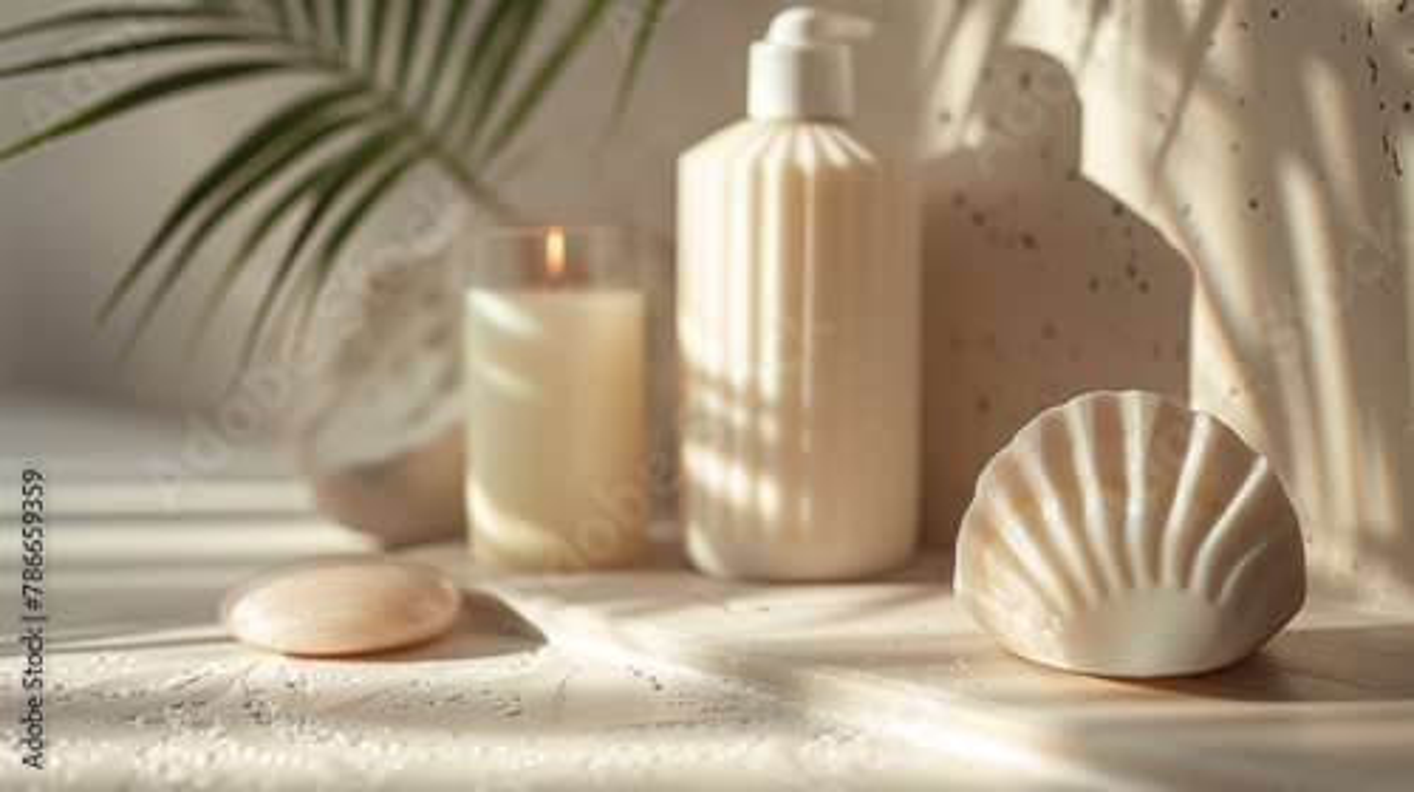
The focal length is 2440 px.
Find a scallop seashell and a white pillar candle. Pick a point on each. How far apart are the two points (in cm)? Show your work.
Scallop seashell: pixel (1129, 541), depth: about 61.3 cm
White pillar candle: pixel (552, 405), depth: about 74.0 cm
Difference in the image plane: about 15.7 cm
Depth difference = 74.0 - 61.3 = 12.7 cm
Total distance = sqrt(difference in the image plane^2 + depth difference^2) = sqrt(15.7^2 + 12.7^2) = 20.2 cm
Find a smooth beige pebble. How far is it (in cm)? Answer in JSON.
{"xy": [340, 606], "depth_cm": 67.3}
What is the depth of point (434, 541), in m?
0.796
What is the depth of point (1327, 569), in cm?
68.2
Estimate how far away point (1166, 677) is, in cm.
62.2
